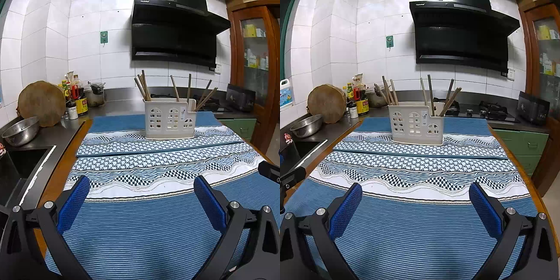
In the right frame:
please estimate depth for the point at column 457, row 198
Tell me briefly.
Close to 10.6 inches.

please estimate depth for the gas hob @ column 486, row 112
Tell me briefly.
Close to 37.2 inches.

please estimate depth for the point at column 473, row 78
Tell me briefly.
Close to 44.0 inches.

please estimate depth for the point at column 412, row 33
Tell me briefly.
Close to 37.8 inches.

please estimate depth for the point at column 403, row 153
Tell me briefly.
Close to 16.9 inches.

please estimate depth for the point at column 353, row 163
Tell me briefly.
Close to 15.4 inches.

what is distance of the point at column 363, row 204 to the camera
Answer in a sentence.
It's roughly 10.0 inches from the lens.

